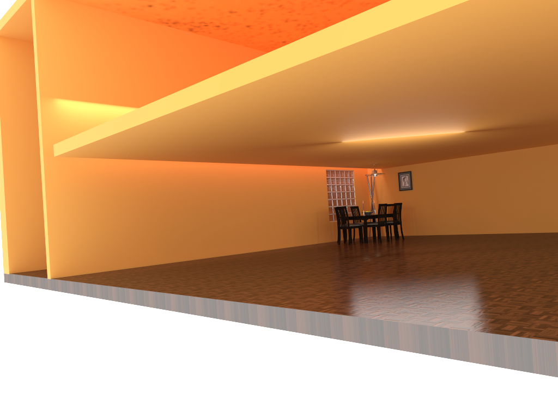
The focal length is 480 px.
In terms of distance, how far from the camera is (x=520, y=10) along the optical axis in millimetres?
2658

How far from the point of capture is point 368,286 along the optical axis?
4.30 m

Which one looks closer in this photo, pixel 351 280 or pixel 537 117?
pixel 351 280

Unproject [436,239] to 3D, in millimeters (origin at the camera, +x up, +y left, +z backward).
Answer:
(-617, -3217, -9853)

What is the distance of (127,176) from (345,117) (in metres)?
4.15

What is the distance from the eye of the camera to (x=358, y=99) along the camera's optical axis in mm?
4509

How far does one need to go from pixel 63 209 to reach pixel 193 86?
12.9 ft

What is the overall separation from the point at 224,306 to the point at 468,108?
3.40m

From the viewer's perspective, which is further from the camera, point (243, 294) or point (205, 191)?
point (205, 191)

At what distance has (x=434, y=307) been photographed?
10.5ft

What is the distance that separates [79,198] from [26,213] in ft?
6.63

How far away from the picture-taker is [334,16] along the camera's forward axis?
8666 mm

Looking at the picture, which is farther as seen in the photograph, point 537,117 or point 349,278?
point 537,117

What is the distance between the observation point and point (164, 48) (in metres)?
8.53

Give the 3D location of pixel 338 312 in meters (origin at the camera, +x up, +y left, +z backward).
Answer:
(-0.70, -0.40, -3.25)

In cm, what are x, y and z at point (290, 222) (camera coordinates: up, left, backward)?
(-29, -24, -1047)

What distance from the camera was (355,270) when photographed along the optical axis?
548 cm

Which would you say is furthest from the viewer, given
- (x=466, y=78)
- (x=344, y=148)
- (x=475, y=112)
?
(x=344, y=148)

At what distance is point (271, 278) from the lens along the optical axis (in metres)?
5.26

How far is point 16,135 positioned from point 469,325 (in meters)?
8.51

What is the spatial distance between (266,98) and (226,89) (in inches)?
17.4

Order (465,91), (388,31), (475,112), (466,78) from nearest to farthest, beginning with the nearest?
1. (388,31)
2. (466,78)
3. (465,91)
4. (475,112)

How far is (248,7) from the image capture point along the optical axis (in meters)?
8.05
